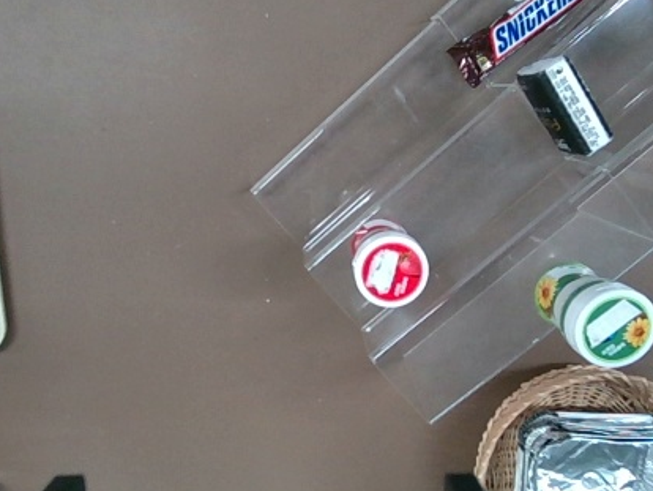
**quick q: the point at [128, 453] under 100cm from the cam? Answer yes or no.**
Yes.

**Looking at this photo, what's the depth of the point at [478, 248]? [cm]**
60.2cm.

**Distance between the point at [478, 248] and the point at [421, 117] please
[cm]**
13.6cm.

